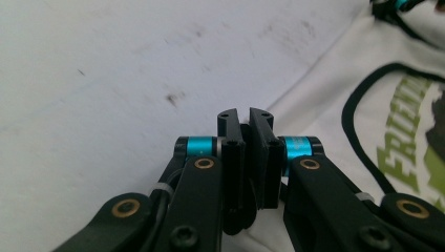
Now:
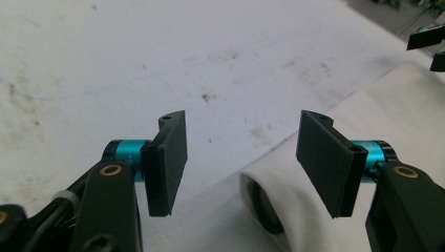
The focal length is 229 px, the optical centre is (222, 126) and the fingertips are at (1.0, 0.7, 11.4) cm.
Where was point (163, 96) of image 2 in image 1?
[113, 109]
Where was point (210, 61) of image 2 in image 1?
[169, 45]
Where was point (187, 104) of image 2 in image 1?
[148, 114]
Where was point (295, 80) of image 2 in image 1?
[277, 50]
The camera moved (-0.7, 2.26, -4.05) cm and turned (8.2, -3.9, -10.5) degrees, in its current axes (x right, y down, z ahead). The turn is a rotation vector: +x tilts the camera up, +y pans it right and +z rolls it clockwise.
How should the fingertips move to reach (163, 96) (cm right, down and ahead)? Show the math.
In image 1: (113, 109)
Lens distortion: small
With the camera's turn undone = (113, 109) rotated by (-8.2, 3.9, 10.5) degrees = (134, 124)
Disparity in x = 134 - 163 = -29 px
Pixels from centre = 134 - 222 = -88 px
Depth = (focal length * move right - pixels from centre * move ahead) / disparity = (229 * (-0.7) - (-88) * (-4.05)) / (-29) = (-160.3 - 356.4) / (-29) = -516.7 / (-29) = 17.8 cm
Right of the camera = (x - centre x) * depth / focal length = (163 - 222) * 17.8 / 229 = -4.6 cm
Down from the camera = (y - centre y) * depth / focal length = (96 - 126) * 17.8 / 229 = -2.3 cm
Offset = (right, down, depth) - fingertips = (-4.6, -2.3, 17.8) - (1.0, 0.7, 11.4) = (-5.6, -3.0, 6.4) cm
Between the fingers? no
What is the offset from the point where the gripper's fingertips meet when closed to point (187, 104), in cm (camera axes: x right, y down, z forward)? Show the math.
In image 1: (148, 114)
Lens distortion: small
With the camera's turn undone = (148, 114) rotated by (-8.2, 3.9, 10.5) degrees = (165, 135)
Disparity in y = 135 - 104 = 31 px
Pixels from centre = 135 - 126 = 9 px
Depth = (focal length * move down - pixels from centre * move ahead) / disparity = (229 * 2.26 - 9 * (-4.05)) / 31 = (517.54 - (-36.45)) / 31 = 553.99 / 31 = 17.9 cm
Right of the camera = (x - centre x) * depth / focal length = (187 - 222) * 17.9 / 229 = -2.7 cm
Down from the camera = (y - centre y) * depth / focal length = (104 - 126) * 17.9 / 229 = -1.7 cm
Offset = (right, down, depth) - fingertips = (-2.7, -1.7, 17.9) - (1.0, 0.7, 11.4) = (-3.7, -2.4, 6.5) cm
Between the fingers? no
